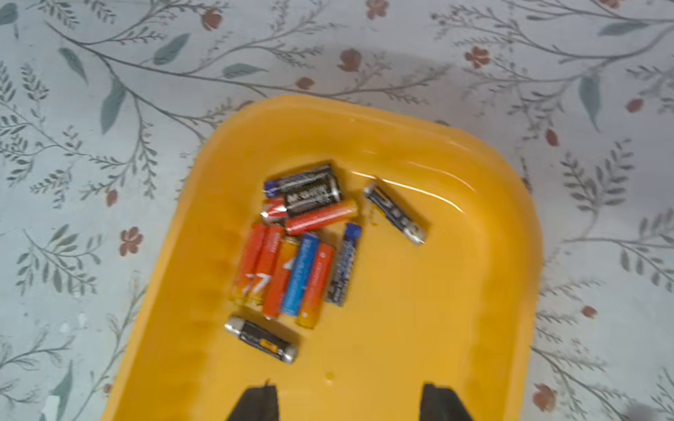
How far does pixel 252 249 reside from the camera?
26.9cm

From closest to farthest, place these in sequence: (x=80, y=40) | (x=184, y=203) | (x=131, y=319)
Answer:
1. (x=184, y=203)
2. (x=131, y=319)
3. (x=80, y=40)

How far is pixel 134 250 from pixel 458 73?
232mm

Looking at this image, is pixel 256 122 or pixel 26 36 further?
pixel 26 36

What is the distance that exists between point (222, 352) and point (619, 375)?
212 mm

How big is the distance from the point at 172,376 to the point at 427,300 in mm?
139

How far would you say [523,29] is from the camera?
0.910 feet

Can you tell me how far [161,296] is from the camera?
0.218m

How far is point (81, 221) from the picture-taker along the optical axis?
306mm

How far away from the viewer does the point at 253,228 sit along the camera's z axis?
27.2 centimetres

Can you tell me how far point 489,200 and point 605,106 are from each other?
104 mm

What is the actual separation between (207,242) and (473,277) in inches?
5.74

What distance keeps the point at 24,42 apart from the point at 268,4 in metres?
0.193

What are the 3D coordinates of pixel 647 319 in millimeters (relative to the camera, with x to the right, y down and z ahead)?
(162, 52, 240)

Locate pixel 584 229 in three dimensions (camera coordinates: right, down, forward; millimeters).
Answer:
(138, 9, 252)

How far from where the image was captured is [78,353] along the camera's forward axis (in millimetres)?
289

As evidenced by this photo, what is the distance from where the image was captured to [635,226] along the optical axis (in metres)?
0.248

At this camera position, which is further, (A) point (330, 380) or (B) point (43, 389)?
(B) point (43, 389)

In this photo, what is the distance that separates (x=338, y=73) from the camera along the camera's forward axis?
0.964 ft

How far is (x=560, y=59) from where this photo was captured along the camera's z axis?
27.0 cm

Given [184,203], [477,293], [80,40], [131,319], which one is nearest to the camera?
[184,203]

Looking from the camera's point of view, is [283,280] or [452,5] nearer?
[283,280]

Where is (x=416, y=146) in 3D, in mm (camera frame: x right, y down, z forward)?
(40, -31, 227)
